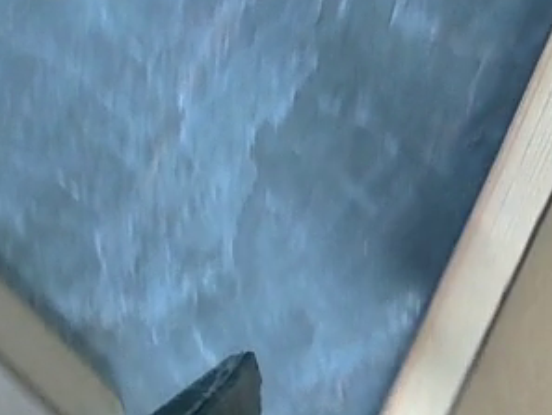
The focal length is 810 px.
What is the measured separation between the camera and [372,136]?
20.5cm

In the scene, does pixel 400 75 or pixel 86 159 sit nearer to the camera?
pixel 400 75

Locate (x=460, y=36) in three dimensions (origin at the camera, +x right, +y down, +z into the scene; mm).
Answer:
(45, -41, 194)

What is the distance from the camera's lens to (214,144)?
216 millimetres

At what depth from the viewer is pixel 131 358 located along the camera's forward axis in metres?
0.236

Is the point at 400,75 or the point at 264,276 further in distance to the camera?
the point at 264,276

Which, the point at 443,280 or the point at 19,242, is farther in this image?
the point at 19,242

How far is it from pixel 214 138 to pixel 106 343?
6.8 cm

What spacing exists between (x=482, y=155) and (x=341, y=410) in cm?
8.1

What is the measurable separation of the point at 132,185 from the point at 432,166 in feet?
0.260

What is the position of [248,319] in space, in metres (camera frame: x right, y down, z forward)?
(-0.007, 0.031, 0.224)

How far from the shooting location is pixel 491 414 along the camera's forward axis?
20.4 centimetres

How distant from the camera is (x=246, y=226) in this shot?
21.9 cm

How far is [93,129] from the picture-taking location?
8.80 inches

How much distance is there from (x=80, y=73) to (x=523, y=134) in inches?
4.50

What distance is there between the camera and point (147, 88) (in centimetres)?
21.8

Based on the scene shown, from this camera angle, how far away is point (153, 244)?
0.742 ft

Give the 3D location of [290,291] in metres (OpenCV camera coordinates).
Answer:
(0.005, 0.023, 0.219)

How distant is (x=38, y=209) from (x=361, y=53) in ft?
0.320

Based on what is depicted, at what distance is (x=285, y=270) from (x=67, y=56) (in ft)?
0.253

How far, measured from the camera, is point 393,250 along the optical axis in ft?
0.687
